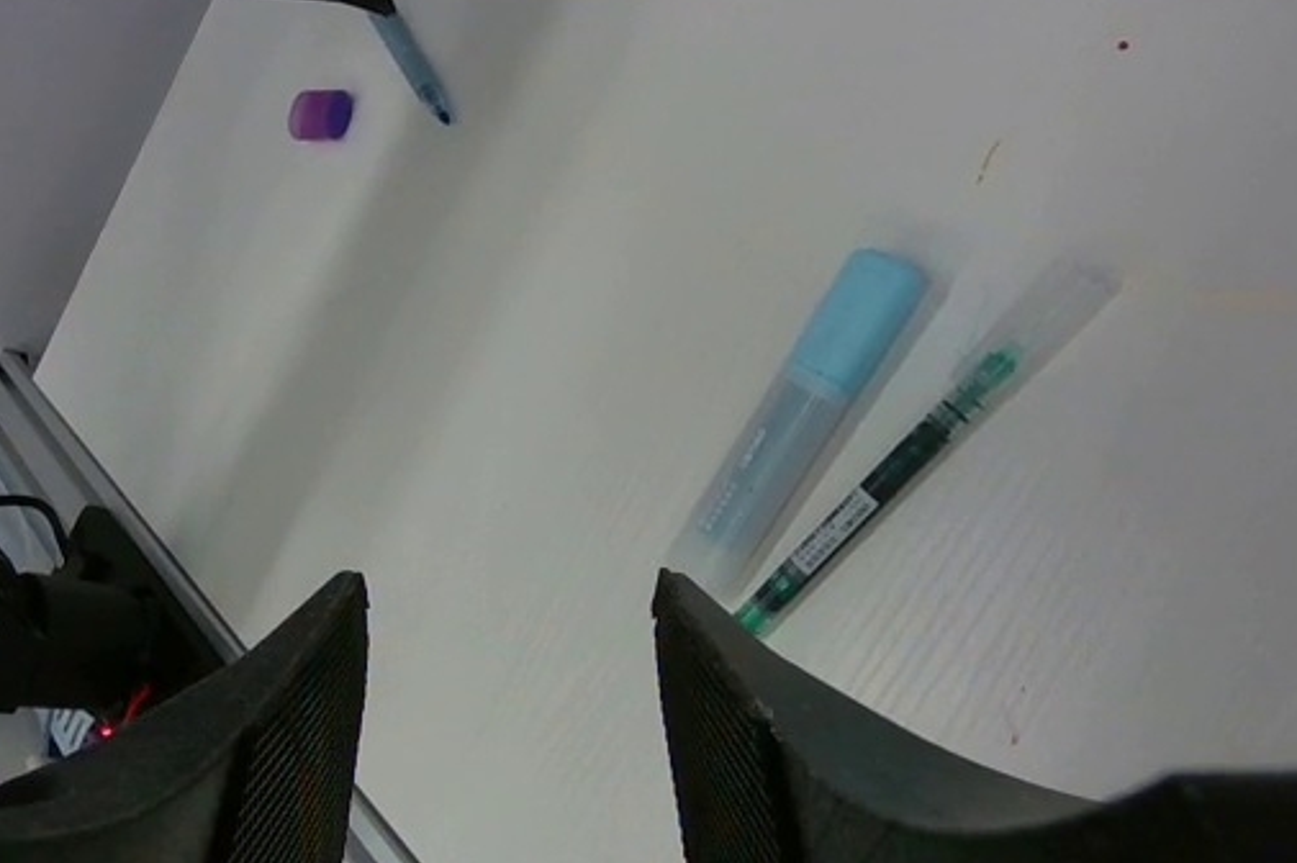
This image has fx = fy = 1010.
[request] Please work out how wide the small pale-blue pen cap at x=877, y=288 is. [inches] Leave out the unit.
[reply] 0.9
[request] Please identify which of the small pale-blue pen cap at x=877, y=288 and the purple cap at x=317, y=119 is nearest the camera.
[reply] small pale-blue pen cap
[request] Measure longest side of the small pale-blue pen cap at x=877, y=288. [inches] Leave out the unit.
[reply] 1.6
